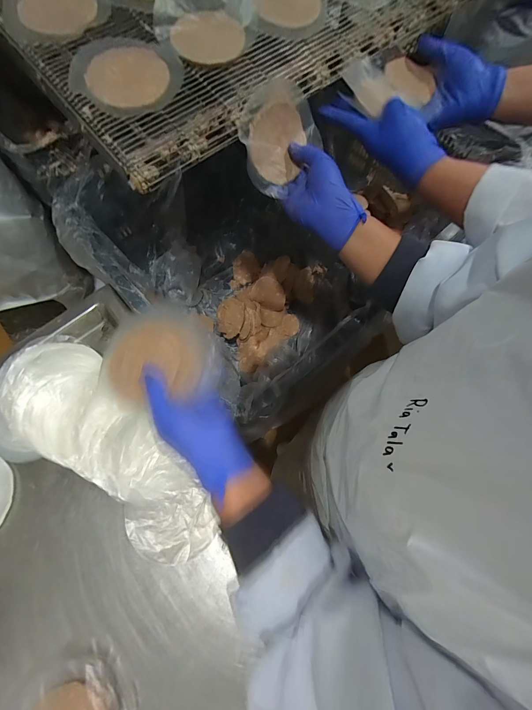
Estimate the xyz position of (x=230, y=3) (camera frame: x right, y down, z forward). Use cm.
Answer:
(-4.2, -41.6, 35.2)

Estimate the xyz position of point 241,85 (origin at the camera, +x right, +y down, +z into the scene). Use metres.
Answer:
(-0.029, -0.316, 0.349)

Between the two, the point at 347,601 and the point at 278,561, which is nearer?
the point at 347,601

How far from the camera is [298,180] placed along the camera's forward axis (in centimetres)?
39.5

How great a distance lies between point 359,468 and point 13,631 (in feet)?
1.514

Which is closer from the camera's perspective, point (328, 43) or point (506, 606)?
point (506, 606)

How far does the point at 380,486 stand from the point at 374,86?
479 mm

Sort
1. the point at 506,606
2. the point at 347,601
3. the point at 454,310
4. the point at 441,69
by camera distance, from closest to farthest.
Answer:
1. the point at 506,606
2. the point at 347,601
3. the point at 454,310
4. the point at 441,69

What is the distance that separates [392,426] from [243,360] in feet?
1.508

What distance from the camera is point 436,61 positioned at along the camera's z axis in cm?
45.8

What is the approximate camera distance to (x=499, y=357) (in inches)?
6.99

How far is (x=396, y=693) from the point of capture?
15.4 cm

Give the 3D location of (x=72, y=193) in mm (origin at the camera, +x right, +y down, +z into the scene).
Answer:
(-323, -269, 496)

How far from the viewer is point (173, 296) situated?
2.276ft

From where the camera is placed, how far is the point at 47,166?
1.874 feet

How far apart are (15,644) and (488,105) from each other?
961 millimetres

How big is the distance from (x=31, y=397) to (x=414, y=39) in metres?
0.739

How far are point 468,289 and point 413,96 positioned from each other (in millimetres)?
390

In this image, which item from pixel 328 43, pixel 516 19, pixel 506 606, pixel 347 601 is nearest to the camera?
pixel 506 606

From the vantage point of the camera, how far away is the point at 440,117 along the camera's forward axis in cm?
45.8

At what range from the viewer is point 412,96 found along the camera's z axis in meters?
0.470

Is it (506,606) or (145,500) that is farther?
(145,500)

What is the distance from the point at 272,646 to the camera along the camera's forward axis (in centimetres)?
22.6
